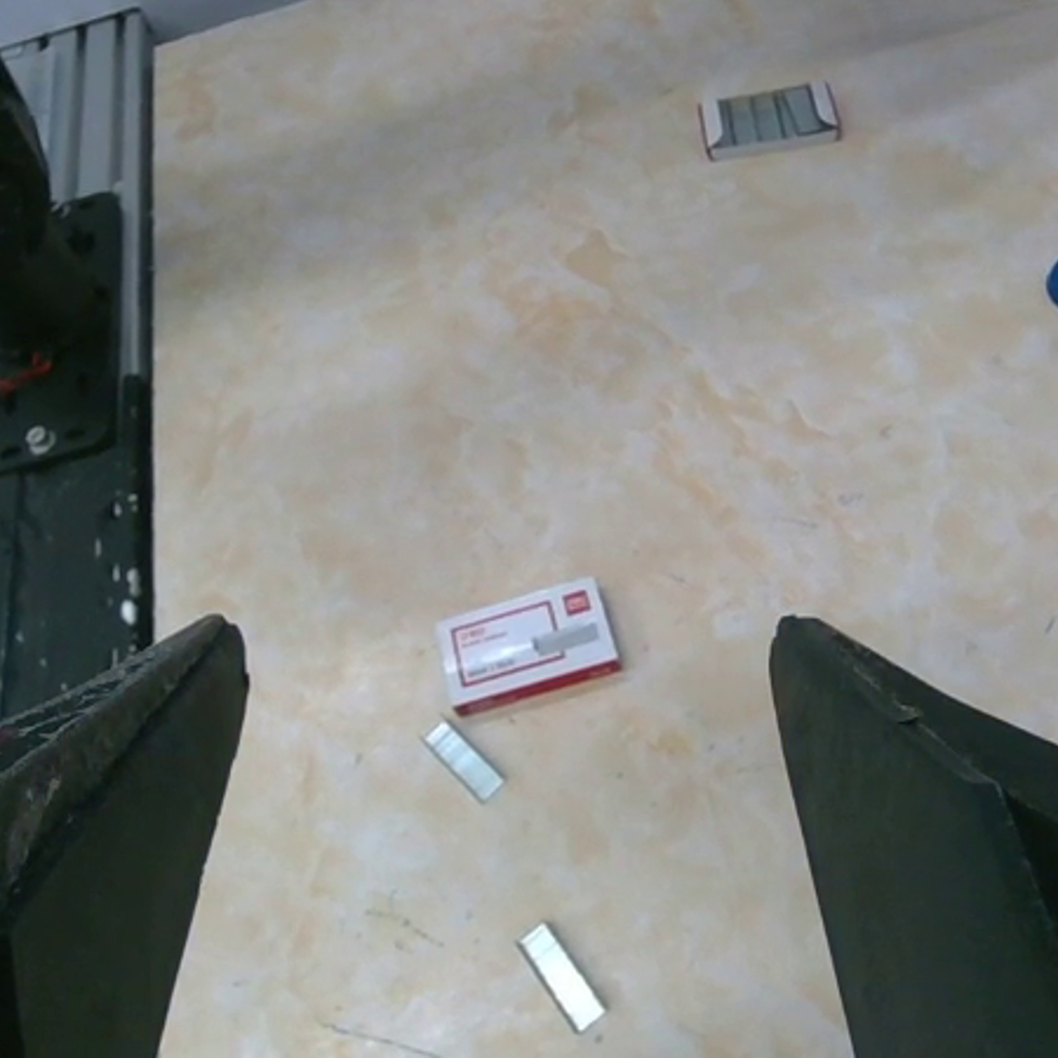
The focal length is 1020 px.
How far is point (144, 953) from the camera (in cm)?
11.0
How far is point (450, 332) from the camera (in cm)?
52.0
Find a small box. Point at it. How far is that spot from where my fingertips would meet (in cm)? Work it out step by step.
Where the fingertips would meet: at (511, 641), depth ≈ 14.9 cm
Small box: at (527, 645), depth ≈ 40.8 cm
Forward = object depth - fingertip depth = 40.8 - 14.9 = 25.9 cm
Right of the fingertips ≈ -0.1 cm
Down from the fingertips ≈ 3.7 cm
Straight-line distance = sqrt(forward^2 + right^2 + down^2) = sqrt(25.9^2 + (-0.1)^2 + 3.7^2) = 26.2 cm
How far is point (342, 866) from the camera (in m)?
0.387
